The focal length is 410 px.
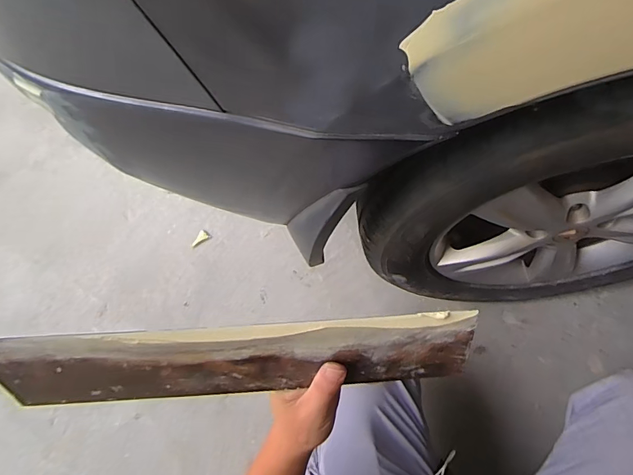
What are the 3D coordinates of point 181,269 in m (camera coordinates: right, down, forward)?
(-0.329, 0.078, 1.044)

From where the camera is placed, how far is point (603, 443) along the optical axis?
533 mm

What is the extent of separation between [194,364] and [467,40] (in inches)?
11.91

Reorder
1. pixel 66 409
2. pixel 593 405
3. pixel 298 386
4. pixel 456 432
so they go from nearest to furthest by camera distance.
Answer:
1. pixel 298 386
2. pixel 593 405
3. pixel 456 432
4. pixel 66 409

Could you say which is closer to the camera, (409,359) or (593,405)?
(409,359)

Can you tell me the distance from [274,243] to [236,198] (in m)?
0.537

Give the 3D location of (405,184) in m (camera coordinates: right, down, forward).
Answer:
(0.114, -0.067, 0.523)

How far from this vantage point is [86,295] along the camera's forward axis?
40.74 inches

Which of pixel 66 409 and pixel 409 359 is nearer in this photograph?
pixel 409 359

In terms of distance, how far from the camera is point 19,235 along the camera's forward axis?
113.7 cm

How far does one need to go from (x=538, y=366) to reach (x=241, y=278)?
2.331 feet

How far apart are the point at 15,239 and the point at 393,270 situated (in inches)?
39.71

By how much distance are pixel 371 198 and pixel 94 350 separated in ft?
1.283

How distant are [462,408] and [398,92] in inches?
31.09

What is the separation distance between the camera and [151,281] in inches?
41.16

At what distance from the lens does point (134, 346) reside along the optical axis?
31.1 cm

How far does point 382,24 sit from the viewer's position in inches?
10.36

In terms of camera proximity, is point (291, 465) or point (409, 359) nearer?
point (409, 359)

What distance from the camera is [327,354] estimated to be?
32.9cm

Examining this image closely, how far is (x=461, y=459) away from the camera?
835 mm

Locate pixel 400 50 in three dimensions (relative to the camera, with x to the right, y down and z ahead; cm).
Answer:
(5.6, -12.4, 27.2)

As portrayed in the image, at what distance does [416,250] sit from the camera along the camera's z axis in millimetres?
638

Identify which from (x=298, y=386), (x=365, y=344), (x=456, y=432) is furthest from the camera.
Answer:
(x=456, y=432)
